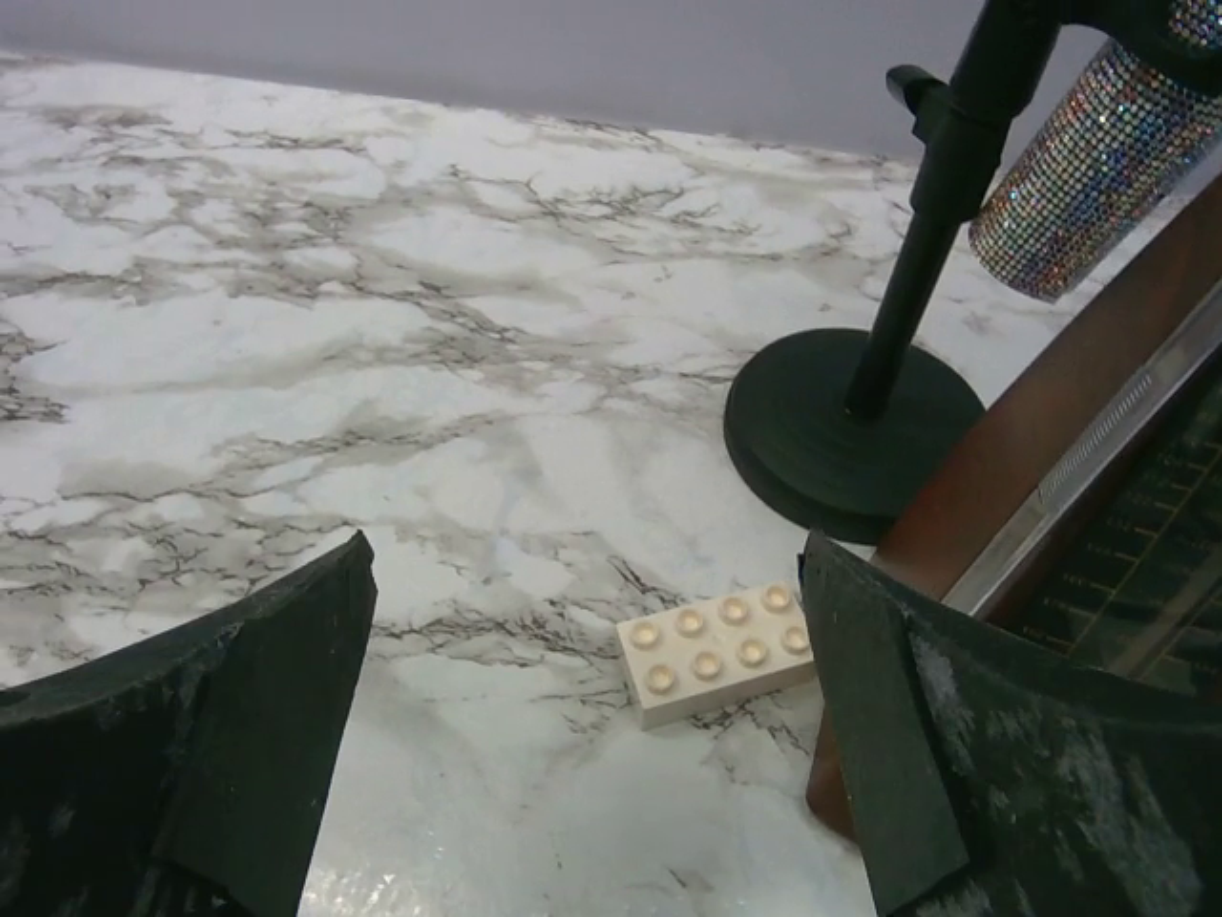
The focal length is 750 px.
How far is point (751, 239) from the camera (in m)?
0.430
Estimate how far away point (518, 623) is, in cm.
27.5
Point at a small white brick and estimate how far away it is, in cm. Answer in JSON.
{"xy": [711, 654], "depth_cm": 24.5}
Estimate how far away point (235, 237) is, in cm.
42.3
